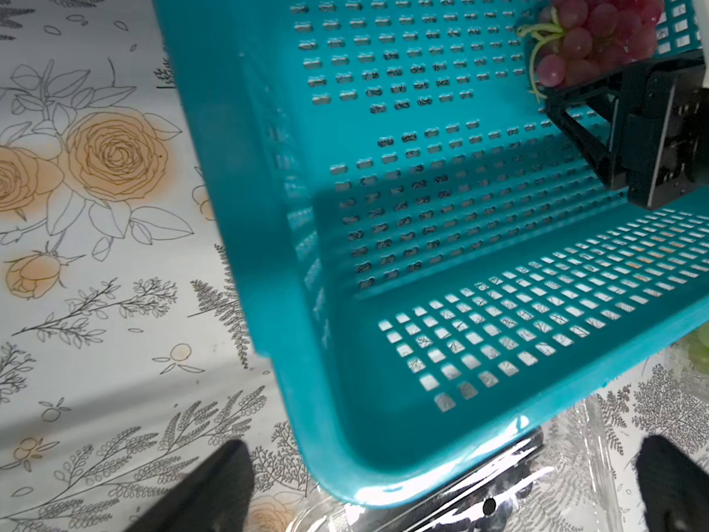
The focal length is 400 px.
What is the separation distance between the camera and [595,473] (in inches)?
11.72

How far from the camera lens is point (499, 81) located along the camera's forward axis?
0.242 metres

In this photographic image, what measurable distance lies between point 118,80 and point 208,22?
0.116 meters

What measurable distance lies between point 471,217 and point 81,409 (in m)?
0.216

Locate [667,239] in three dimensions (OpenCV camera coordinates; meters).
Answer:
(0.199, -0.015, 0.219)

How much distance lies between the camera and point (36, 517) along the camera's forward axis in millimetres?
216

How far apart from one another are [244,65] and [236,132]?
0.059 feet

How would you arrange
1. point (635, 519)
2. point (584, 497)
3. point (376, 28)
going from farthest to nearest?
point (584, 497), point (376, 28), point (635, 519)

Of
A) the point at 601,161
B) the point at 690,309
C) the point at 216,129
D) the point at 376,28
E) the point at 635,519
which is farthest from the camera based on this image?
the point at 376,28

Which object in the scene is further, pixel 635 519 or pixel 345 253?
pixel 345 253

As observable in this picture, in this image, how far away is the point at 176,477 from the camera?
0.228 m

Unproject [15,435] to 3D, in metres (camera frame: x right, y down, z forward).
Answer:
(-0.139, 0.065, 0.211)

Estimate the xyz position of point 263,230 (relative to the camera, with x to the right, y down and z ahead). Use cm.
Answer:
(-2.4, -1.0, 12.1)

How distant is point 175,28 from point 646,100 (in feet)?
0.616

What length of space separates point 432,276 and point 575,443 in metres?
0.179

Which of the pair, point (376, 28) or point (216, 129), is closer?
point (216, 129)

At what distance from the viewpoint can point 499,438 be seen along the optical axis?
0.472ft

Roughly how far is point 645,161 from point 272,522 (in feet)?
0.858

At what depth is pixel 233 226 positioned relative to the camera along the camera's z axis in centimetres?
11.8

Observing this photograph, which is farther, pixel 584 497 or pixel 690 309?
pixel 584 497

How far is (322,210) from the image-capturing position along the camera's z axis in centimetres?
22.7

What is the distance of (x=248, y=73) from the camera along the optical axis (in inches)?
4.64

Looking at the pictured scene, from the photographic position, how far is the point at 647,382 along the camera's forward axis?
305mm
